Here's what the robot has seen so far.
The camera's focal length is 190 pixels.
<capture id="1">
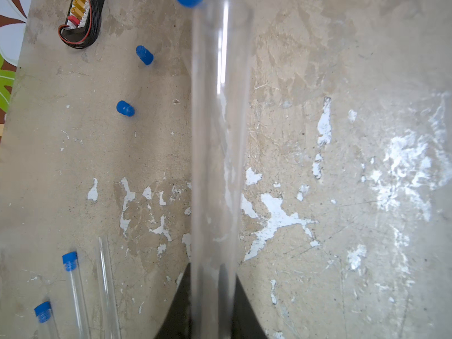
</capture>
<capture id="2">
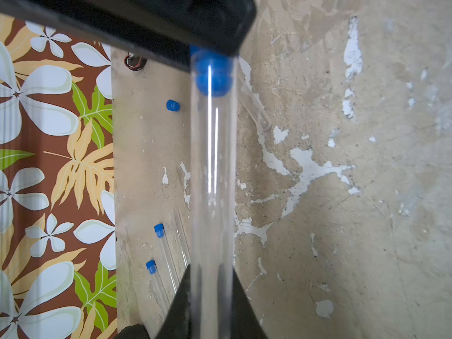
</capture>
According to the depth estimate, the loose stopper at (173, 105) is thirty centimetres from the camera.
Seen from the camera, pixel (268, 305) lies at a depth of twenty centimetres.
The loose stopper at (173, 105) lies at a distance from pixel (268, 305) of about twenty-eight centimetres.
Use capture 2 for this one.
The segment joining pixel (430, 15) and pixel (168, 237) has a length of thirty-seven centimetres.
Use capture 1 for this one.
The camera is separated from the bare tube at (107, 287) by twenty-two centimetres.
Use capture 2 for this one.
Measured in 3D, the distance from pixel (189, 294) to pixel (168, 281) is thirty-one centimetres.
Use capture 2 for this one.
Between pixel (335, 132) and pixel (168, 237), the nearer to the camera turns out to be pixel (335, 132).
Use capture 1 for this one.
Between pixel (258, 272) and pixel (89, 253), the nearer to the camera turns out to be pixel (258, 272).
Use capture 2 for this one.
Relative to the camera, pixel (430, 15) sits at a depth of twelve centimetres.
